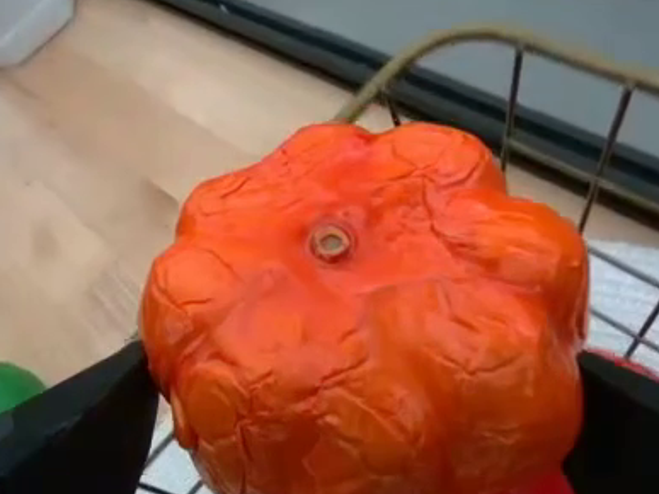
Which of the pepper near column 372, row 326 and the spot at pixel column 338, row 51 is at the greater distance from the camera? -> The spot at pixel column 338, row 51 is the more distant one.
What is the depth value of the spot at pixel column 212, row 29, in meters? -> About 0.39 m.
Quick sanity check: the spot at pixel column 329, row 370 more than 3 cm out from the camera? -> yes
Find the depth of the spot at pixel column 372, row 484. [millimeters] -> About 75 mm from the camera.
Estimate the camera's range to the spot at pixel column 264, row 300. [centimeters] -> About 9 cm from the camera.
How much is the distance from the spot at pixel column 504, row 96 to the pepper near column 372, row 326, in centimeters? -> About 23 cm apart.
